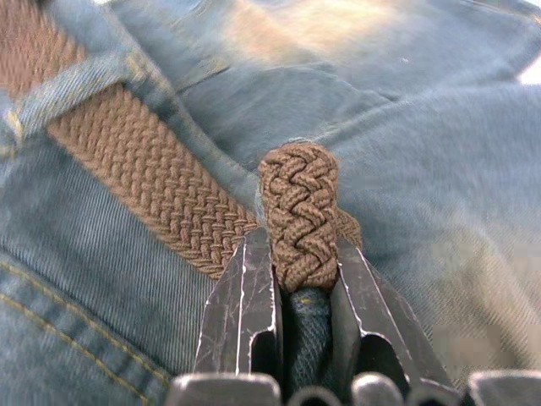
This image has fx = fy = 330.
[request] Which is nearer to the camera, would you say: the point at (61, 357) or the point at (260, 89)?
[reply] the point at (61, 357)
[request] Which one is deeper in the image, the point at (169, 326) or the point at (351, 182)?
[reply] the point at (351, 182)
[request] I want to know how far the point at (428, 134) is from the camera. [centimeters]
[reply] 15 cm
